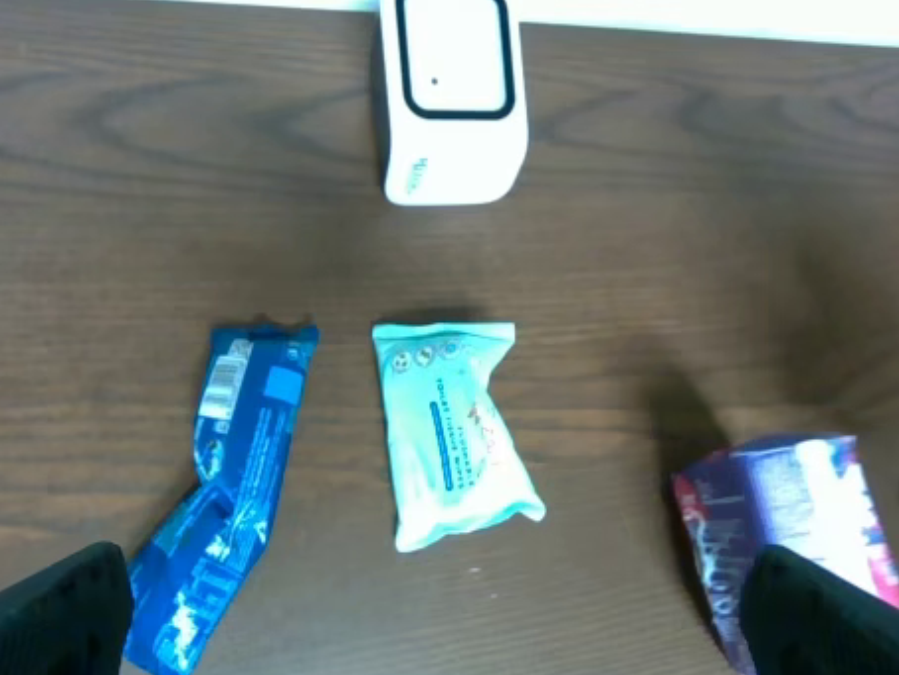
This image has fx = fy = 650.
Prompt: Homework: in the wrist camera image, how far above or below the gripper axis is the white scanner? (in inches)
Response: Up by 2.0 inches.

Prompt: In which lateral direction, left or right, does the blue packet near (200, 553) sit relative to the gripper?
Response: Left.

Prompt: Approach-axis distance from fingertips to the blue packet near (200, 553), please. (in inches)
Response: 6.4 inches.

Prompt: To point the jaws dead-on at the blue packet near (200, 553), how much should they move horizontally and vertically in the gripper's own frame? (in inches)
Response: Left by 4.4 inches, then down by 5.9 inches.

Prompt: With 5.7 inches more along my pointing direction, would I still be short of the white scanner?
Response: Yes.

